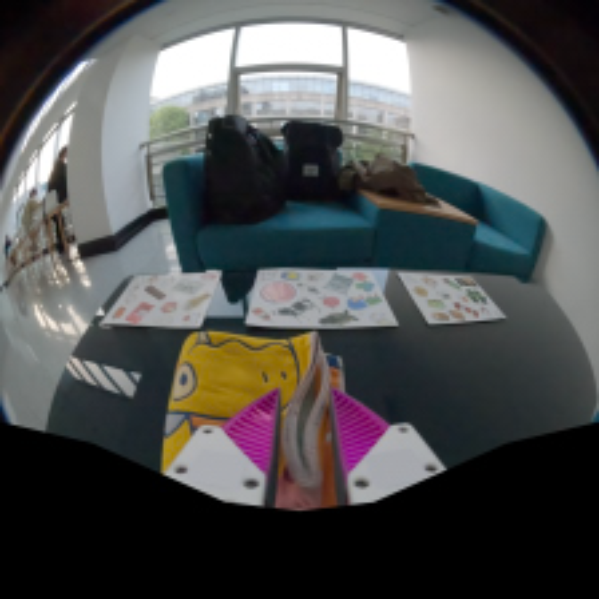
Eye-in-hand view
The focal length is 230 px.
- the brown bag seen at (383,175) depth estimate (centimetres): 71.6
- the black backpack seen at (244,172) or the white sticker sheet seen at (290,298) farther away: black backpack
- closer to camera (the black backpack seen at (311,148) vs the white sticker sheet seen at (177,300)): white sticker sheet
